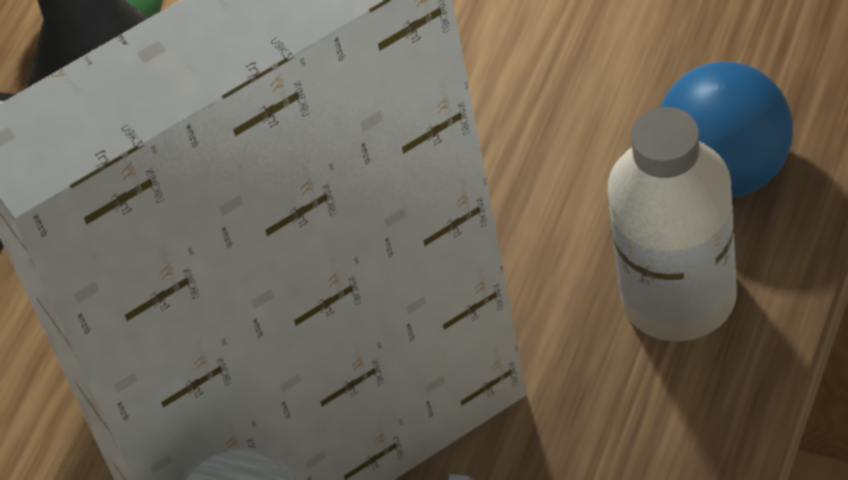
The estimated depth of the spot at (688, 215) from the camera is 110.1 cm.
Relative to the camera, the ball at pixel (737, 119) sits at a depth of 116.9 cm.
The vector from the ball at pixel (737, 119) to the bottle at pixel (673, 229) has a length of 9.3 cm.
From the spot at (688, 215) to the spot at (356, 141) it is 20.3 cm.
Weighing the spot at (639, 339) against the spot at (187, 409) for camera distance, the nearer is the spot at (187, 409).
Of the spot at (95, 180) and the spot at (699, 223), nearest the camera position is the spot at (95, 180).
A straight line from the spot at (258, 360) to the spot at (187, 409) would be 3.6 cm long.
